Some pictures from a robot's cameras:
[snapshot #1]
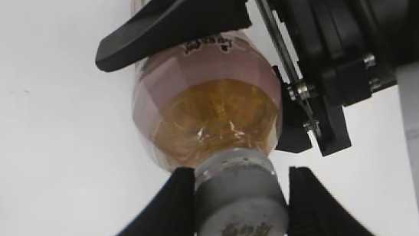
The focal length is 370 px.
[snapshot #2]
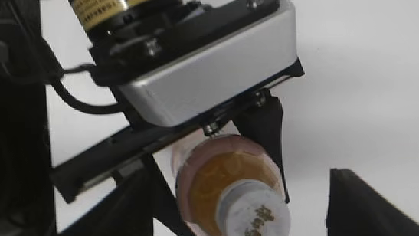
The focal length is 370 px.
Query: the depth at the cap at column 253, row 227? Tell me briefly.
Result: 16.0 centimetres from the camera.
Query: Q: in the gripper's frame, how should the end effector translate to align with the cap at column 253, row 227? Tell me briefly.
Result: About 0.5 centimetres to the right and 3.4 centimetres down.
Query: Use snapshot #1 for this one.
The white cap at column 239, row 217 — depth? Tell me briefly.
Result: About 11.0 centimetres from the camera.
